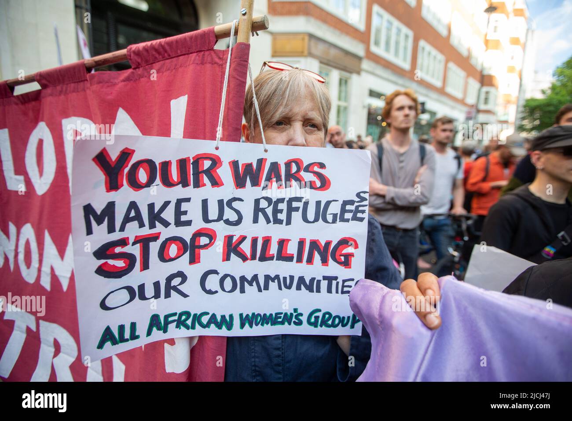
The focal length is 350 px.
How far into the scene is the older woman with gray hair, counting from the camera? Tell me briefly. Roughly 0.711 meters.
Is the sunglasses on head seen at (290, 68) nearer the camera than the white paper seen at (213, 257), or is it the reverse? Answer in a sentence. The nearer one is the white paper.
closest to cam between point (45, 216) and the white string seen at (225, 86)? Answer in a sentence. The nearer one is the white string seen at (225, 86).
Checking: how far is point (31, 131) from my camera right now? Answer in a sentence. I'd say 0.925 meters.
Checking: how far is the older woman with gray hair seen at (307, 352) from the white paper seen at (213, 257)? Tell me briefly. About 0.273 meters, straight-line.
Along the viewing direction, how far away is point (294, 113)? Tell me briefly. Maybe 0.744 meters.
Distance, the sunglasses on head seen at (290, 68) to the white string seen at (225, 86)? Tell me briefly. ~0.202 meters
quick q: point (87, 158) under 1 meter from the cam? Yep
